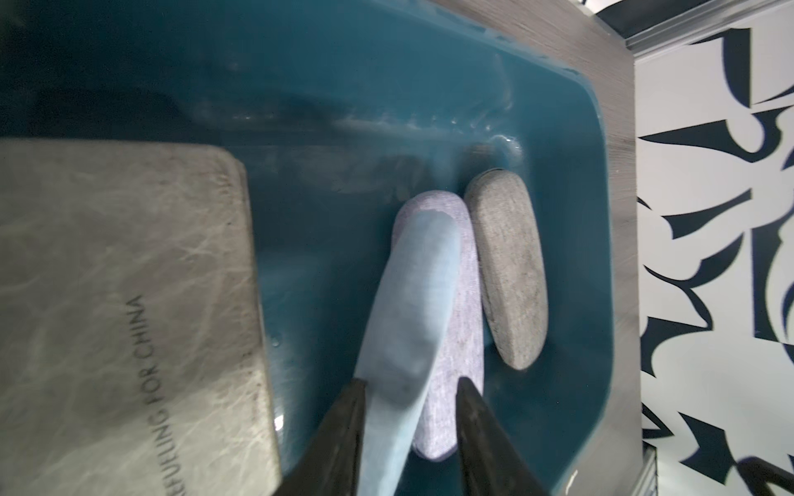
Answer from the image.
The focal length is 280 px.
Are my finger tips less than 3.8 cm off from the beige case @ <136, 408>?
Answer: nope
